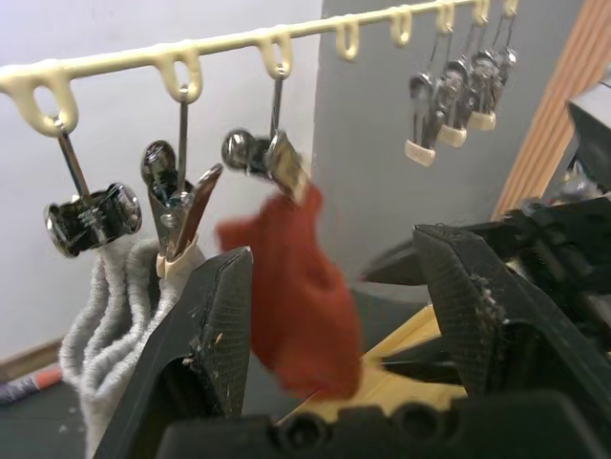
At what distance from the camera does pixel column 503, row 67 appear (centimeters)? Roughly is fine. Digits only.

25

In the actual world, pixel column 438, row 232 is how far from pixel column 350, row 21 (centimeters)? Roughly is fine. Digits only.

11

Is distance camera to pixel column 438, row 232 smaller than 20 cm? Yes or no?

yes

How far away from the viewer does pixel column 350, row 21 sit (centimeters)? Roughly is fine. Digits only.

15

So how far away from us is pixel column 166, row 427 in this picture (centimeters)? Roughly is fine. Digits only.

6

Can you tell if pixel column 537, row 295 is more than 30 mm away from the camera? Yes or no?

yes

